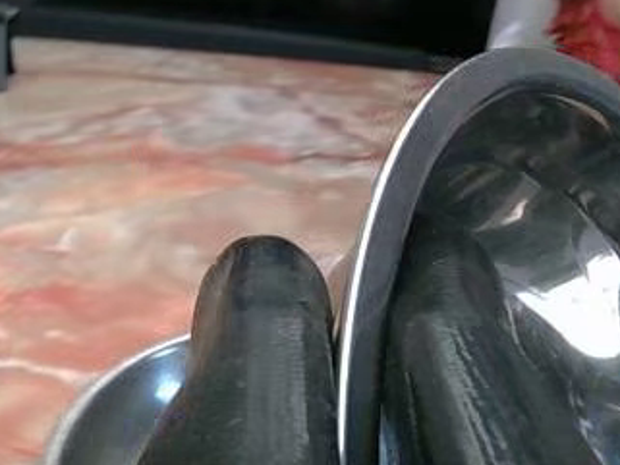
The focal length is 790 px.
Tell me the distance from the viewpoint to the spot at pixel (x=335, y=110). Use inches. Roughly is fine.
In this image, the depth of the spot at pixel (x=335, y=110) is roughly 32 inches.

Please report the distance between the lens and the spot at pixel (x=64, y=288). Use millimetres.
The spot at pixel (x=64, y=288) appears at a camera distance of 432 millimetres.

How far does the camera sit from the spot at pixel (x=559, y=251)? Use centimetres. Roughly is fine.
From where the picture was taken, the spot at pixel (x=559, y=251) is about 17 centimetres away.

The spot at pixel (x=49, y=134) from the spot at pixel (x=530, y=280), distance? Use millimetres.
Measured point to point, the spot at pixel (x=49, y=134) and the spot at pixel (x=530, y=280) are 557 millimetres apart.

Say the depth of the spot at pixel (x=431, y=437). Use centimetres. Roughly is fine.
The spot at pixel (x=431, y=437) is at a depth of 6 centimetres.

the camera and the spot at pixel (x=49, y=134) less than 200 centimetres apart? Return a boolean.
true

